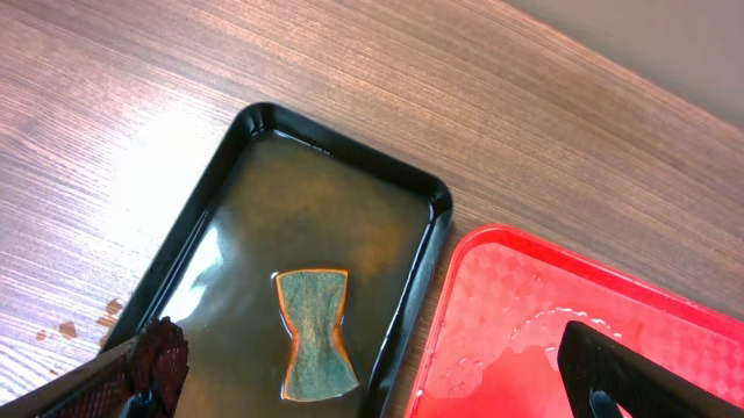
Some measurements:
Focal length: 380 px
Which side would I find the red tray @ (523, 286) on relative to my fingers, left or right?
right
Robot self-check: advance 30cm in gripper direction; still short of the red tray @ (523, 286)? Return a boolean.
false
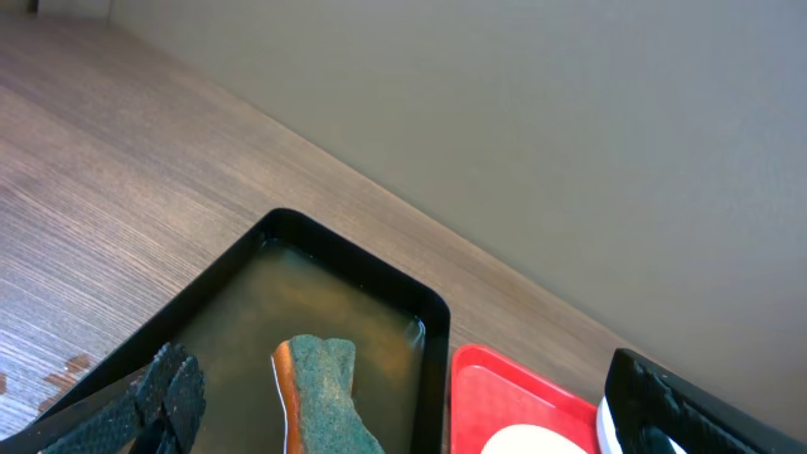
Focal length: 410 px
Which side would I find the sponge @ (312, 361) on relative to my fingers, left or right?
left
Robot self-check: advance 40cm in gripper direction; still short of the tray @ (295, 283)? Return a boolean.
false
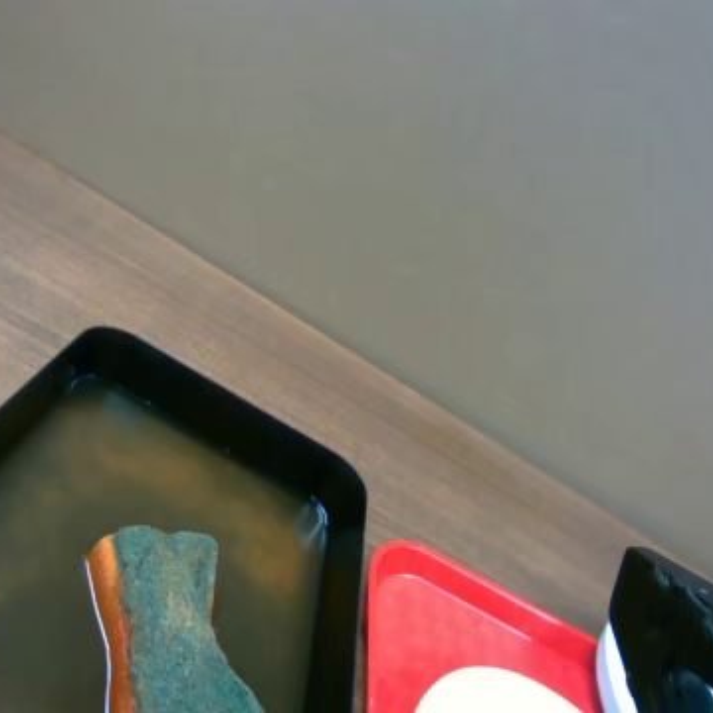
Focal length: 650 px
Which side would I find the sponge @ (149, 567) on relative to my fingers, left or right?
left
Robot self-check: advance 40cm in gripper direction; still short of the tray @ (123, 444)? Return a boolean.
false
